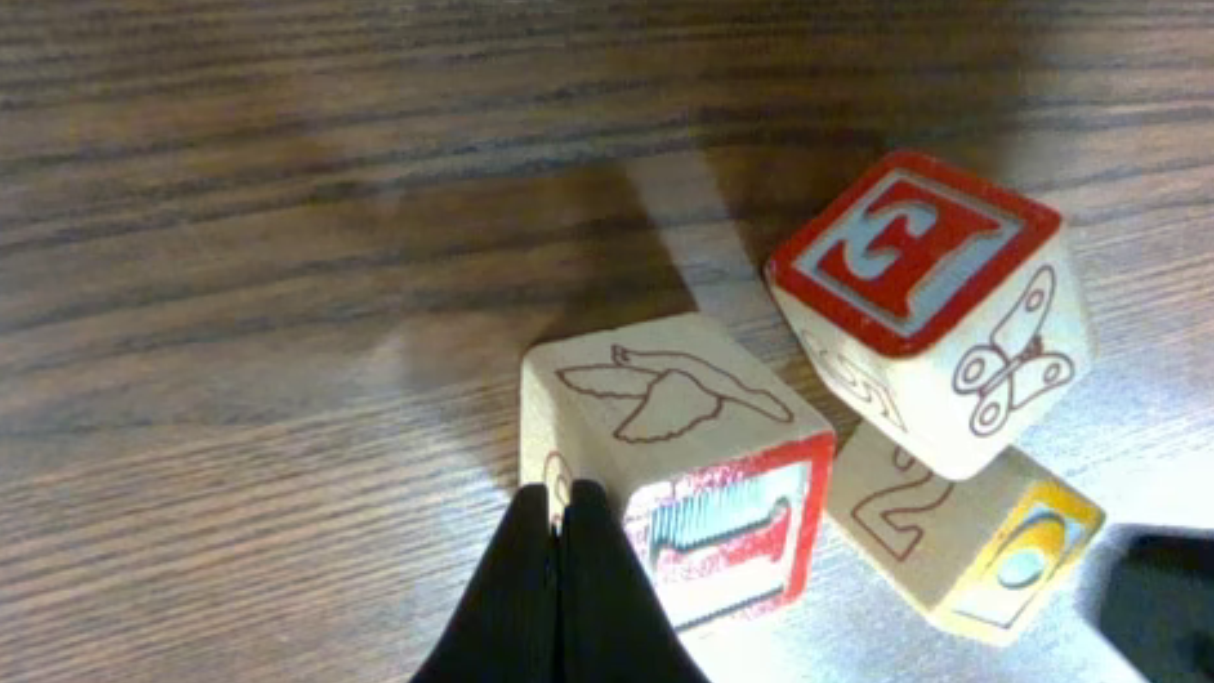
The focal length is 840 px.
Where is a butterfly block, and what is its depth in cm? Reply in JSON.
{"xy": [658, 413], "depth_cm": 10.3}
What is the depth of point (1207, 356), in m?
0.20
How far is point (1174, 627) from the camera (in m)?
0.13
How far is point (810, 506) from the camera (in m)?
0.11
